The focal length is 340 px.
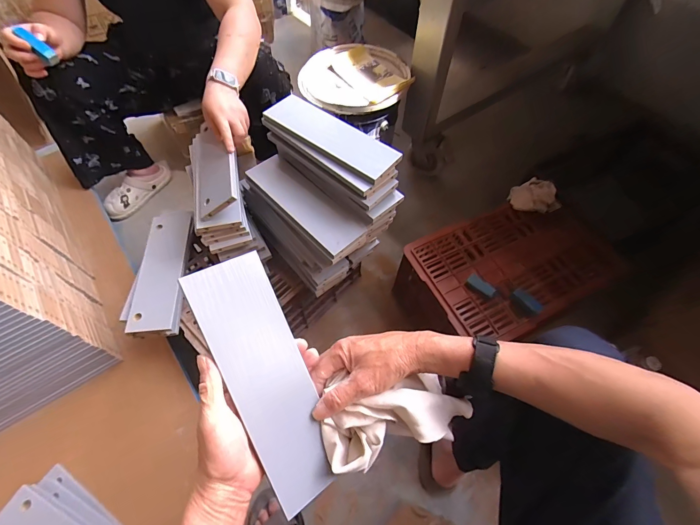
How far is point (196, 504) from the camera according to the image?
0.302 metres

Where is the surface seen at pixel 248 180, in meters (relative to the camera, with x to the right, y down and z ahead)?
(-0.203, -0.165, 0.673)

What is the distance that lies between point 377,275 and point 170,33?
2.857 feet

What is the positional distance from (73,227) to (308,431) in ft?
3.079

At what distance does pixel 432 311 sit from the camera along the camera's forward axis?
773mm

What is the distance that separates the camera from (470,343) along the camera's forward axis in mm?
365

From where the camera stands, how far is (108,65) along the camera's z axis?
875mm

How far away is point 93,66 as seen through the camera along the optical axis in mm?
844

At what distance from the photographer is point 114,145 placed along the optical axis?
98.3 cm

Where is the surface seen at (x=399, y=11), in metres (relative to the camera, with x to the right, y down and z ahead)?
(0.212, -1.089, 1.453)

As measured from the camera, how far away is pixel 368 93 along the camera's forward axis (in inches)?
32.88

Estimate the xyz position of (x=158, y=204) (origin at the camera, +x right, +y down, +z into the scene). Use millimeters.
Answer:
(-647, -194, 1134)

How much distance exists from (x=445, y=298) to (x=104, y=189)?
1103 millimetres

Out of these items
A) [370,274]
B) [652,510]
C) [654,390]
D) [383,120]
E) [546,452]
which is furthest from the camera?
[370,274]

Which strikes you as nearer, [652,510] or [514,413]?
[652,510]

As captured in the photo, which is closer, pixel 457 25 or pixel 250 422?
pixel 250 422

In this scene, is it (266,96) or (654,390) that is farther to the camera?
(266,96)

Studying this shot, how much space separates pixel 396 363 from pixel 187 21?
1.021m

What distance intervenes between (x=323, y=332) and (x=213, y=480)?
2.086 ft

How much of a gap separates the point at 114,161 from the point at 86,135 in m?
0.093

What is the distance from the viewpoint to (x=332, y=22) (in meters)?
1.298

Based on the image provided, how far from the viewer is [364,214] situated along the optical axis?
59.8cm

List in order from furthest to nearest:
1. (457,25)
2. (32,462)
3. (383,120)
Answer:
(383,120) → (457,25) → (32,462)
